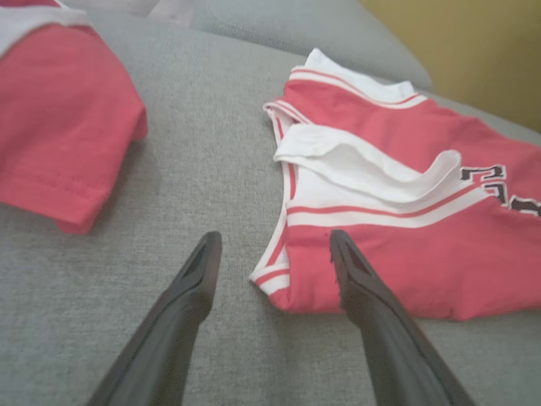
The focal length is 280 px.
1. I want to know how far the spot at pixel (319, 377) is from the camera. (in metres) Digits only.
0.116
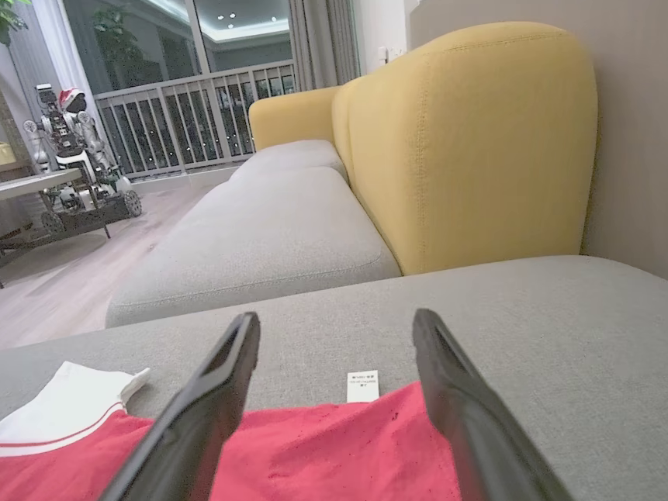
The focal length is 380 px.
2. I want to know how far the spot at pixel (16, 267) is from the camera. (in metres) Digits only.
2.205
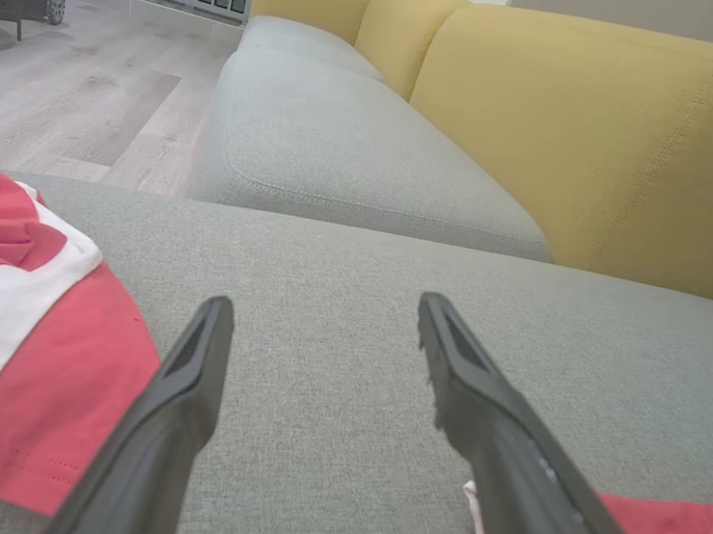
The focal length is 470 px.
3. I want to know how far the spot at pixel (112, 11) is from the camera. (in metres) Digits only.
3.207
